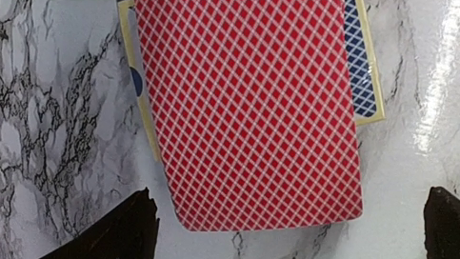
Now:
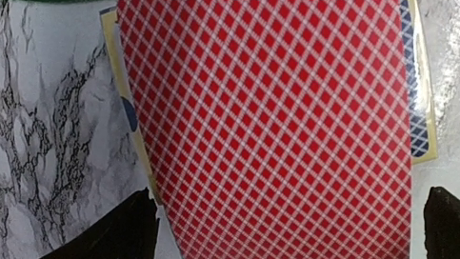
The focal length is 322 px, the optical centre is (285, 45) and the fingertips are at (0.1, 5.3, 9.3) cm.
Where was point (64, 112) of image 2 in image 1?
[76, 90]
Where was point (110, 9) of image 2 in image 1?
out of view
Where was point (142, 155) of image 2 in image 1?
[148, 121]
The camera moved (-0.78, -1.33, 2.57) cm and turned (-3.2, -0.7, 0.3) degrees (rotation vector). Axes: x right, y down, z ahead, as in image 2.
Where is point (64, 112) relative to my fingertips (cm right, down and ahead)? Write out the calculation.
Match in image 1: (76, 90)
Lens distortion: too large to triangulate
Estimated depth ≈ 11.2 cm
Right of the camera ≈ -9.4 cm
Down from the camera ≈ 2.8 cm
Offset = (right, down, depth) − fingertips = (-9.4, 2.8, 11.2) − (0.1, 5.3, 9.3) = (-9.5, -2.5, 1.9) cm
Between the fingers? no
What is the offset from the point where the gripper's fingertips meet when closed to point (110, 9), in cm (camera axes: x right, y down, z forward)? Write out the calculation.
Match in image 1: out of view, so can't triangulate
Estimated depth ≈ 8.5 cm
Right of the camera ≈ -5.2 cm
Down from the camera ≈ -1.1 cm
Offset = (right, down, depth) − fingertips = (-5.2, -1.1, 8.5) − (0.1, 5.3, 9.3) = (-5.3, -6.4, -0.8) cm
Between the fingers? no
